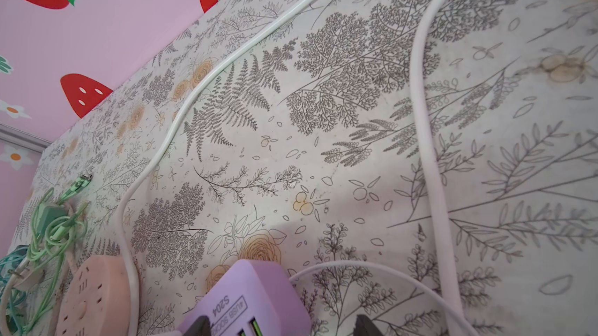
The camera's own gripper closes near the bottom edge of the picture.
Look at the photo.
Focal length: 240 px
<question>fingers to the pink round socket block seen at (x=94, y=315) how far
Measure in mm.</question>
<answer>215 millimetres</answer>
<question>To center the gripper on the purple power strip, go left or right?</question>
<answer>Left</answer>
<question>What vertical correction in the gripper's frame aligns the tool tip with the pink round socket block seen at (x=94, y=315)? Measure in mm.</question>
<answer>Down 101 millimetres</answer>
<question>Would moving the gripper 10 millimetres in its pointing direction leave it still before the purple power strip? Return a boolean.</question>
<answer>True</answer>
